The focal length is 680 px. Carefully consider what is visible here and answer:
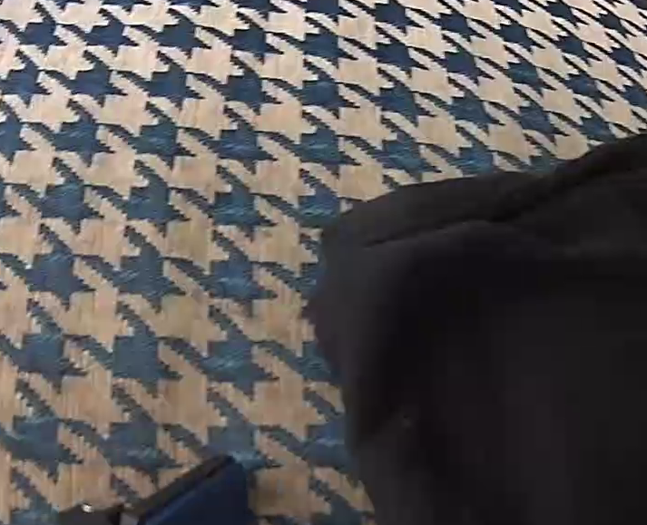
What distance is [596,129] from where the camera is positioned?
222 millimetres

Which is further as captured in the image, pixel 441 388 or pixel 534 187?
pixel 534 187

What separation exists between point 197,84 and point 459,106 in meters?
0.09

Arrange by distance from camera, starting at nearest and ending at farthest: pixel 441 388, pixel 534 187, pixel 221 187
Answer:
pixel 441 388, pixel 534 187, pixel 221 187

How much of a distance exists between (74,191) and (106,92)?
1.42 inches

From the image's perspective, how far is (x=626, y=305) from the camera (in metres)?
0.16

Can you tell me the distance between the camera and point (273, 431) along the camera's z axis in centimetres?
15.7

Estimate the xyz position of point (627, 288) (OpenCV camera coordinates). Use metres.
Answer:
(0.077, 0.006, 0.160)

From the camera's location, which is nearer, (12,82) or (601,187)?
(601,187)

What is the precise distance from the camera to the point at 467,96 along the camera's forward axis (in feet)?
0.71

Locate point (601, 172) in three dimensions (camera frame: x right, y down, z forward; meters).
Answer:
(0.077, -0.026, 0.178)

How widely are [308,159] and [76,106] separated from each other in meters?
0.07

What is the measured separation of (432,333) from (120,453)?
7.8 centimetres

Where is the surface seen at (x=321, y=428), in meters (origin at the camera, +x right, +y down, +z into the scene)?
(-0.001, 0.040, 0.159)

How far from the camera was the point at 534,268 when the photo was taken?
15.5 cm

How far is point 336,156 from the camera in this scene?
0.20 meters

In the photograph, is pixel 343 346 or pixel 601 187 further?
pixel 601 187

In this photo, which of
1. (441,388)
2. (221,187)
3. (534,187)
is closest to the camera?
(441,388)

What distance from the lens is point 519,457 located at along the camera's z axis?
0.454 ft

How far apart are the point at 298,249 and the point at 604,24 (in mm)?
172

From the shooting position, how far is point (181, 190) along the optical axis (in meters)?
0.18

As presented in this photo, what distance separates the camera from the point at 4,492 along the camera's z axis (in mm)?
138
